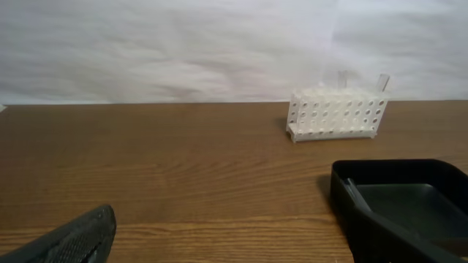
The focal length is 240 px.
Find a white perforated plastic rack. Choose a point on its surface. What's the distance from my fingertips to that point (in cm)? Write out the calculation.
Where the fingertips would meet: at (229, 219), depth ≈ 9.7 cm
White perforated plastic rack: at (333, 113), depth ≈ 44.9 cm
Forward = object depth - fingertip depth = 44.9 - 9.7 = 35.2 cm
Right of the fingertips ≈ 19.8 cm
Down from the fingertips ≈ -7.1 cm
Distance = sqrt(forward^2 + right^2 + down^2) = sqrt(35.2^2 + 19.8^2 + (-7.1)^2) = 41.0 cm
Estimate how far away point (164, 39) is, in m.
0.548
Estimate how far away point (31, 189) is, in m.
0.347
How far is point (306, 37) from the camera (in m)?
0.564
